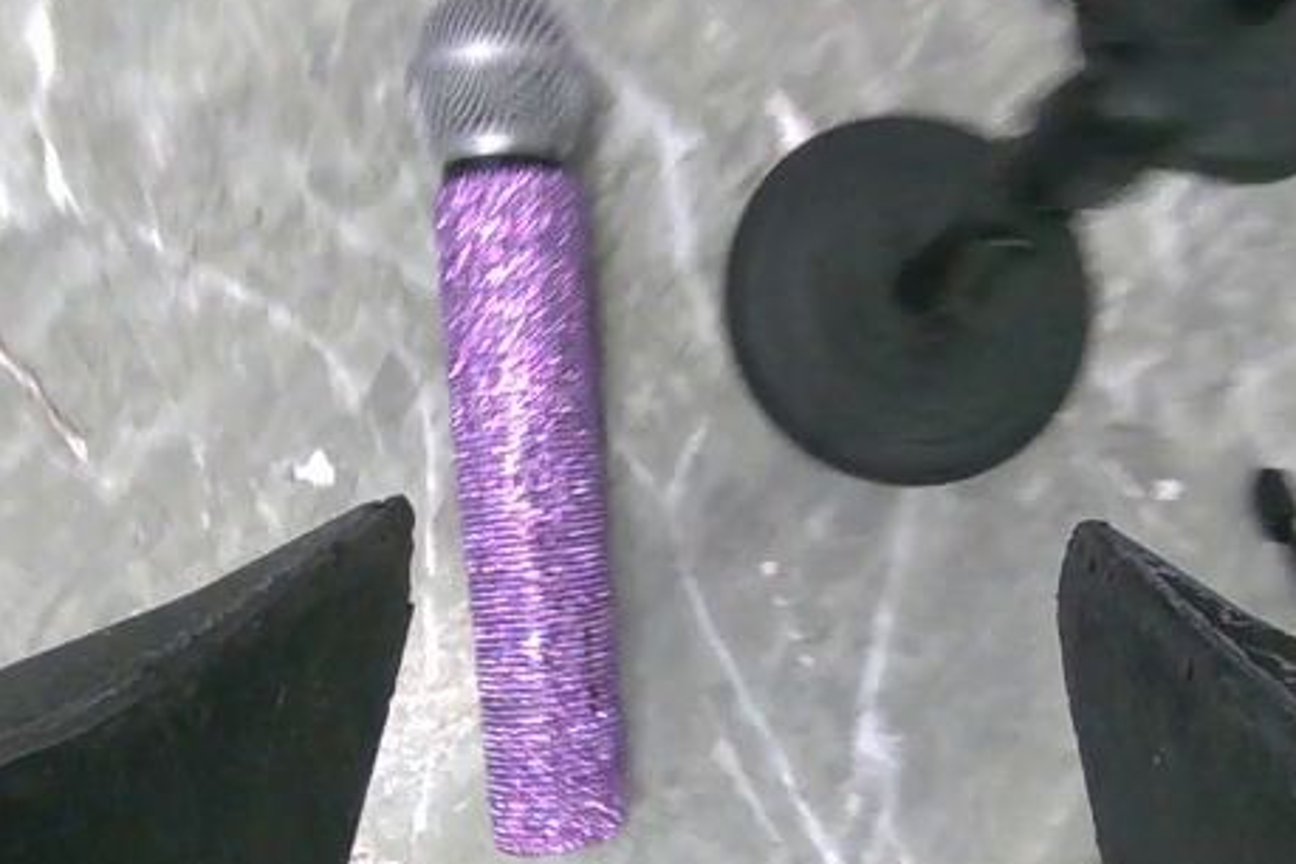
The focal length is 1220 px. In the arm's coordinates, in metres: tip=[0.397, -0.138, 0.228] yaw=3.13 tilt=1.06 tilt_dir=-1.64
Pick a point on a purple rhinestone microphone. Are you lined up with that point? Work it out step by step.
Purple rhinestone microphone: at (501, 83)
Where the gripper would land if lowered straight down: (693, 572)
Offset right in the image: about -0.057 m
Offset up in the image: about 0.130 m
Image right, in the arm's axes = (cos(yaw), sin(yaw)) = (cos(3.13), sin(3.13)) = (-1.000, 0.012)
Image up, in the arm's axes = (-sin(yaw), cos(yaw)) = (-0.012, -1.000)
Move = offset right * image right + offset up * image up = -0.057 * (-1.000, 0.012) + 0.130 * (-0.012, -1.000) = (0.055, -0.131) m
New position = tip + move = (0.397, -0.138) + (0.055, -0.131) = (0.452, -0.269) m
Length of the move = sqrt(0.055^2 + (-0.131)^2) = 0.142 m
Lined up (within 0.02 m)? 0.142 >= 0.02, so no
